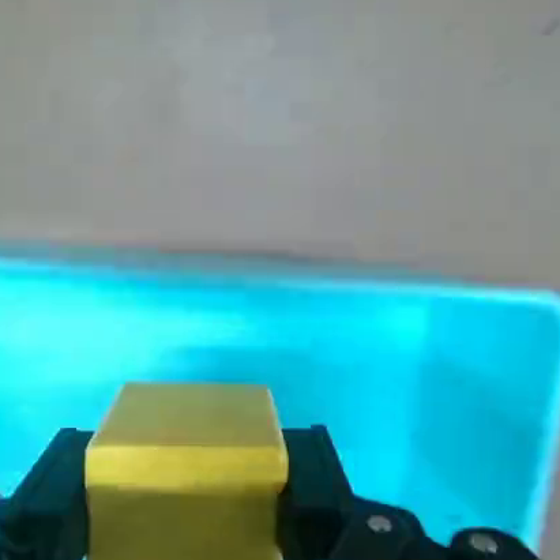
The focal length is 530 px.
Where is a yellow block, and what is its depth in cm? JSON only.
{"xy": [185, 465], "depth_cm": 11.5}
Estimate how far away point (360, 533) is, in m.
0.096
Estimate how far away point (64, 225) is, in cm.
26.3
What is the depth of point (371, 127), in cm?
25.6
